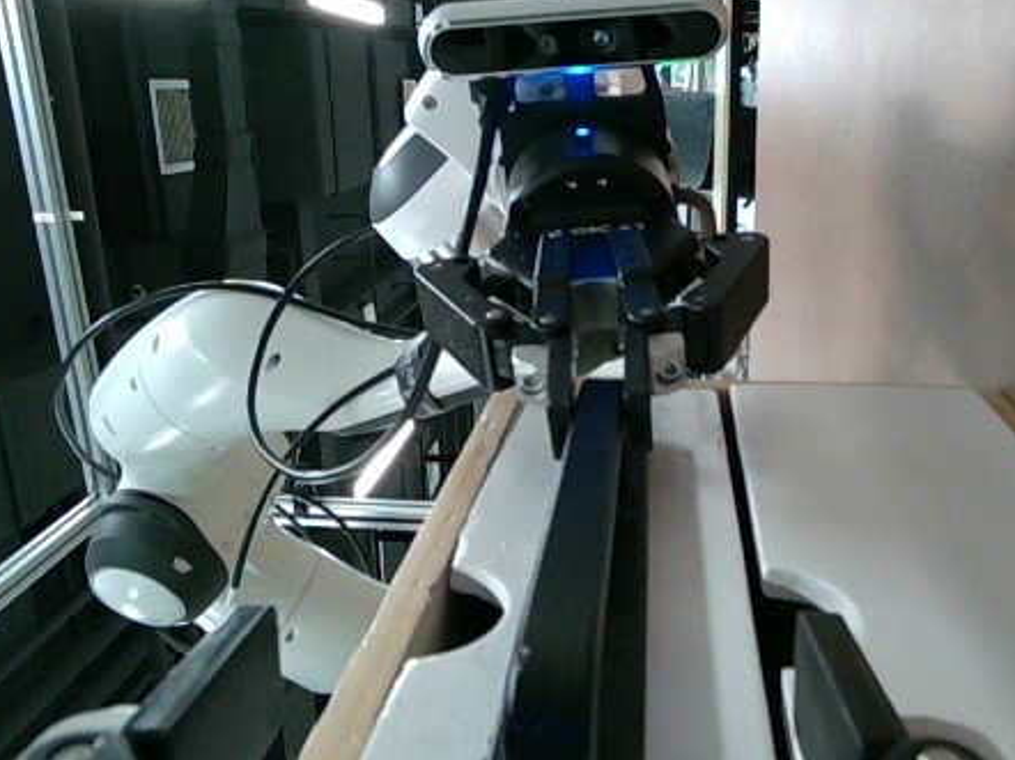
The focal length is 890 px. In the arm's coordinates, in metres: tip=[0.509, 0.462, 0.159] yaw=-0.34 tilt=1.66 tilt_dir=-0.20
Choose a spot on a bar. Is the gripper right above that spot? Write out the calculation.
Bar: pixel (579, 559)
Where the gripper would land: (604, 632)
Error right in the picture ≈ 0.015 m, after correcting for the viewing angle (in raw pixels, the point is left of the landing spot)
Error up in the picture ≈ -0.006 m, after correcting for the viewing angle (in raw pixels, the point is above the landing spot)
Picture right, in the arm's axes = (cos(yaw), sin(yaw)) = (cos(-0.34), sin(-0.34)) = (0.943, -0.333)
Picture up, in the arm's axes = (-sin(yaw), cos(yaw)) = (0.333, 0.943)
Move = error right × picture right + error up × picture up = 0.015 × (0.943, -0.333) + (-0.006) × (0.333, 0.943) = (0.012, -0.011) m
New position = tip + move = (0.509, 0.462) + (0.012, -0.011) = (0.521, 0.451) m
Length of the move = √(0.012² + (-0.011)²) = 0.016 m
Lined up (within 0.02 m)? 0.016 < 0.02, so yes
